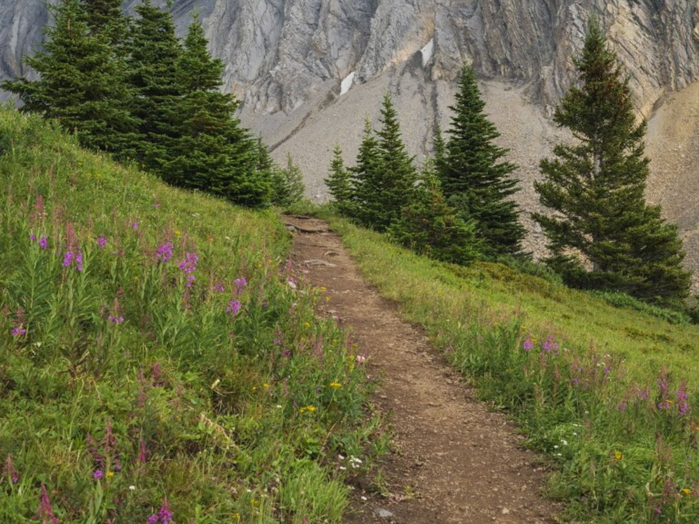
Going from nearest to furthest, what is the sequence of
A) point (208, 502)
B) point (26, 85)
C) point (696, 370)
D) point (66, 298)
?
point (208, 502) → point (66, 298) → point (696, 370) → point (26, 85)

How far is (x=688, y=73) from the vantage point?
7452 centimetres

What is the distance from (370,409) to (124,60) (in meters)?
24.5

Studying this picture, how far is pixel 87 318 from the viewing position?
3991 millimetres

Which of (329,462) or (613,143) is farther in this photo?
(613,143)

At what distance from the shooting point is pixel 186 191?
1637cm

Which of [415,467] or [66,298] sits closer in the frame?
[66,298]

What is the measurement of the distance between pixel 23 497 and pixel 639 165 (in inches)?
1184

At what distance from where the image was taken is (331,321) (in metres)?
6.73

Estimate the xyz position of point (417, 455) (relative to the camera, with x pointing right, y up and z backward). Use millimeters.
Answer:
(666, -1885, -4754)

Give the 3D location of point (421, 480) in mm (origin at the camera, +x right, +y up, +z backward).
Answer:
(636, -1937, -4321)

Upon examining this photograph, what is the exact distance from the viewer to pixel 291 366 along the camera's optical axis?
16.0 feet

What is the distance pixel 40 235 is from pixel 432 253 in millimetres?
17584

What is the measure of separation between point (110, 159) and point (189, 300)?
9791mm

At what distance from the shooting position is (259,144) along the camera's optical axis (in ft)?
130

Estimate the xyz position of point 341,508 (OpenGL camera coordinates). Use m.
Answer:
(-0.06, -1.74, -3.44)

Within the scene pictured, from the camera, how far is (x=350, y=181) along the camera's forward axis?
34907 millimetres

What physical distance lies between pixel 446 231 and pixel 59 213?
1714cm

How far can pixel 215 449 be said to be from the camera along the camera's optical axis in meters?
3.61

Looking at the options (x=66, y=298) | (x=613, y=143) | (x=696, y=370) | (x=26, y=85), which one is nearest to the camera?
(x=66, y=298)

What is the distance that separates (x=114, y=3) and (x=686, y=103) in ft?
250

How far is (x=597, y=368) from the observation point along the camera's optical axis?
6263mm

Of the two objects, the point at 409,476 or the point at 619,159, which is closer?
the point at 409,476
